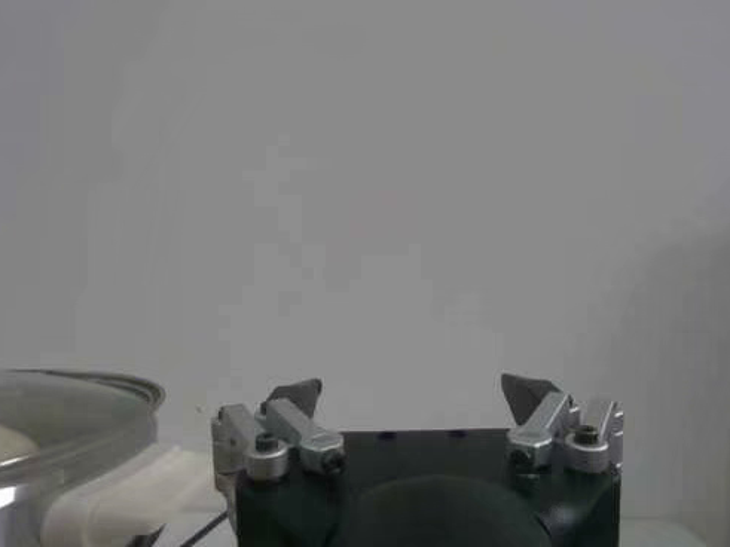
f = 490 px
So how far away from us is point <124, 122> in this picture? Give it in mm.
About 442 mm.
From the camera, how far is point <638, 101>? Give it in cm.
About 44.5 cm.
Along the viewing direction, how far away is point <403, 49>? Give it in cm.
About 43.8 cm.
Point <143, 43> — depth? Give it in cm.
About 43.4 cm.
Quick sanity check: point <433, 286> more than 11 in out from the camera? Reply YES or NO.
YES.
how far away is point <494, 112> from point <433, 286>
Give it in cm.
About 17.1 cm.
